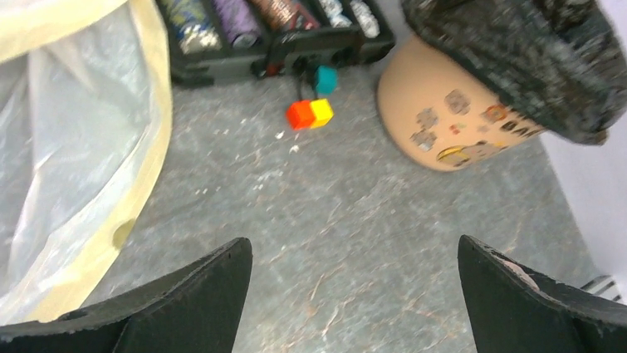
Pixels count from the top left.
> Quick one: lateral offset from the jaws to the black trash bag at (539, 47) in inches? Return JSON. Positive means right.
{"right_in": 6.8}
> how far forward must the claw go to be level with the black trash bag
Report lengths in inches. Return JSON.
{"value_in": 9.4}
